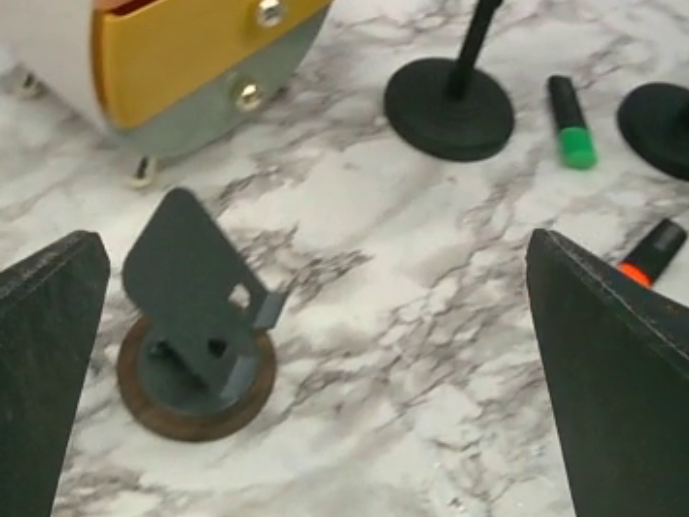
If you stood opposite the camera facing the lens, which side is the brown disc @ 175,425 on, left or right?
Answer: right
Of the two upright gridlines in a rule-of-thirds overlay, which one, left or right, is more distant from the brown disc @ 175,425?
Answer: right
